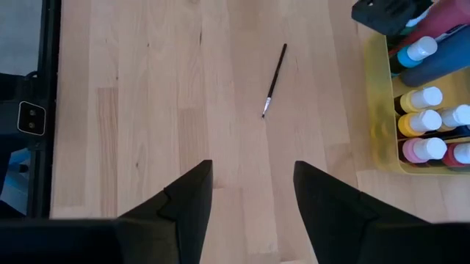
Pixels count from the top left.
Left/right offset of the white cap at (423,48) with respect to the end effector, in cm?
24.8 cm to the right.
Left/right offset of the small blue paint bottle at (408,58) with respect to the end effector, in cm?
24.3 cm to the right.
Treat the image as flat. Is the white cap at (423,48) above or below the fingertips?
In the image, the white cap at (423,48) is above the fingertips.
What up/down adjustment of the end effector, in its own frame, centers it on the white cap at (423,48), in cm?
Go 4.8 cm up.
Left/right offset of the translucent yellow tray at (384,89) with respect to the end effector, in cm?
22.1 cm to the right.
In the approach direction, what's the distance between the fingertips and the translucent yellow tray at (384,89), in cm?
26.9 cm or so.
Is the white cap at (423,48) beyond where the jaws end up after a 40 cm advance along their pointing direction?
nope
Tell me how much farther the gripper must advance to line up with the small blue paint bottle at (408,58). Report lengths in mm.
Something like 264 mm.
